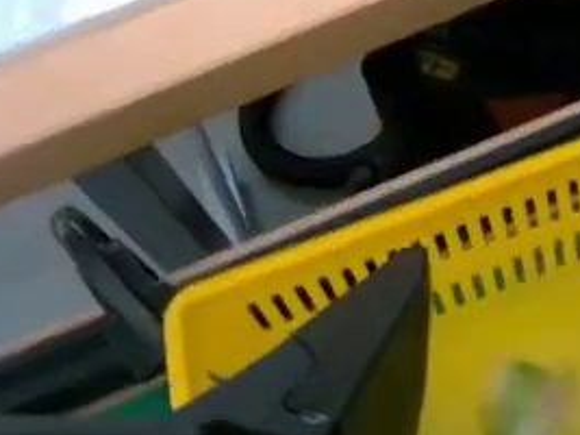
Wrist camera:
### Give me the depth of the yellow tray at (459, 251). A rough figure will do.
about 20 cm

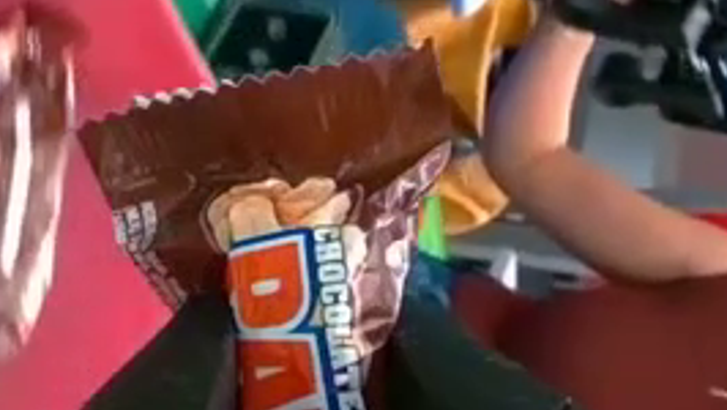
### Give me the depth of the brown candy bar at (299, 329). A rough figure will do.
about 9 cm

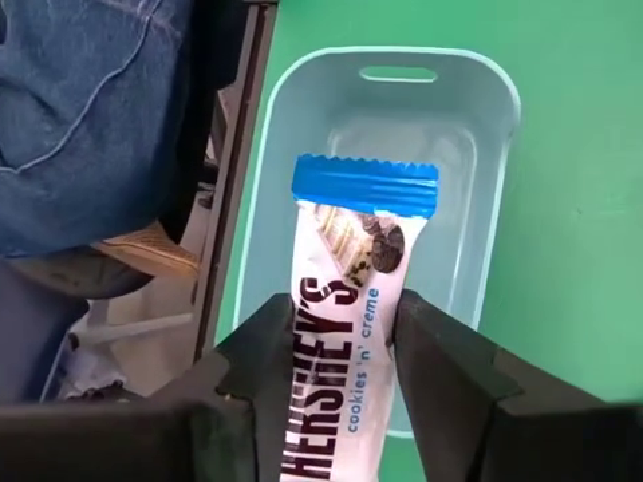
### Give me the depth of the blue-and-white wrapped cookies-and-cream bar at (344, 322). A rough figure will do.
about 10 cm

